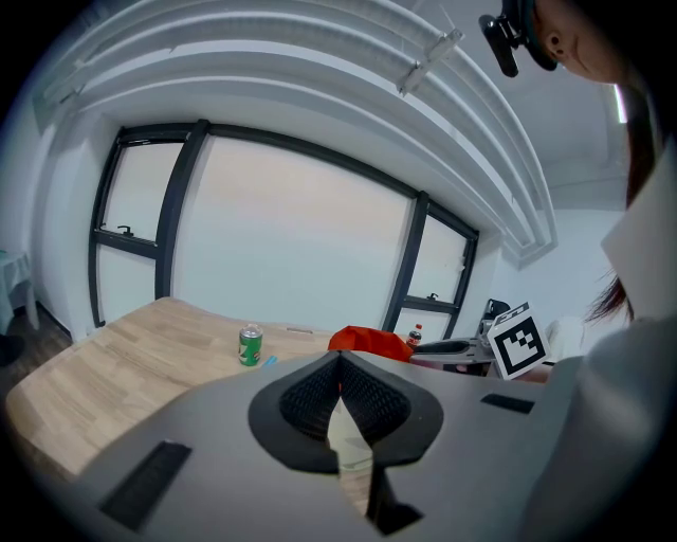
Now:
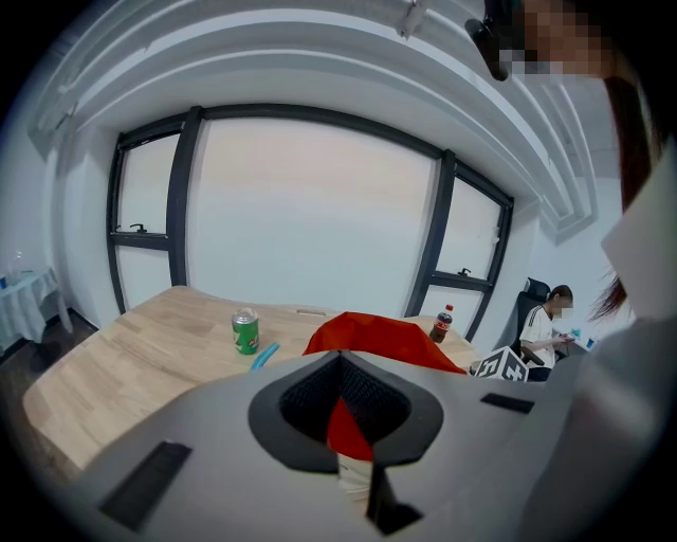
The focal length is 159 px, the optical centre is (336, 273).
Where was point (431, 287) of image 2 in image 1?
[403, 309]
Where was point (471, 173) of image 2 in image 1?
[441, 211]
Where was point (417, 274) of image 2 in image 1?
[391, 298]
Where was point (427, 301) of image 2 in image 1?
[400, 321]
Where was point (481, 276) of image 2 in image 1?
[448, 300]
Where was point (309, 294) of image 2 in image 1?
[293, 314]
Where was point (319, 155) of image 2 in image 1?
[313, 187]
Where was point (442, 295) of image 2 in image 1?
[413, 317]
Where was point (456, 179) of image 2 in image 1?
[428, 216]
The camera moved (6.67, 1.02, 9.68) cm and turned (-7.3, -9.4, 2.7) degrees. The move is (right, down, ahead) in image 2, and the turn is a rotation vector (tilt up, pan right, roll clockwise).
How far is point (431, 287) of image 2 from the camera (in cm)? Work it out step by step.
In image 1: (403, 309)
Lens distortion: too large to triangulate
Depth ≈ 110.6 cm
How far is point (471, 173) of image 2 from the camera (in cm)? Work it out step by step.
In image 1: (441, 211)
Lens distortion: too large to triangulate
Depth ≈ 84.7 cm
